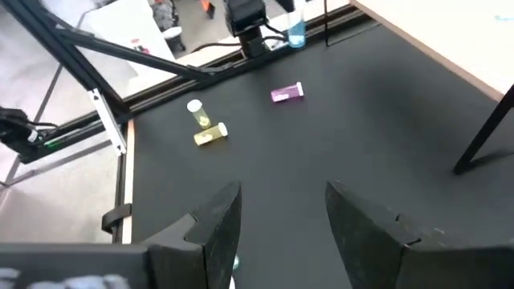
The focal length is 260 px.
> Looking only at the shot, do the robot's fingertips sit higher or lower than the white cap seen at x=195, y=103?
lower
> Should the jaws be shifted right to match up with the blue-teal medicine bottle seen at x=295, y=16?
yes
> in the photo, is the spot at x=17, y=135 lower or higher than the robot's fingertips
higher
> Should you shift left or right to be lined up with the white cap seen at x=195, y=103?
left
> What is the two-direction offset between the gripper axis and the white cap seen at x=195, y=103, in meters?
0.135 meters left and 0.047 meters down
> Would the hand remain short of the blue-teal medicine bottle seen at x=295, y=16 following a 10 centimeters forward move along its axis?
yes
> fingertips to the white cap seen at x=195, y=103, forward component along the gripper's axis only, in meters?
0.415 meters
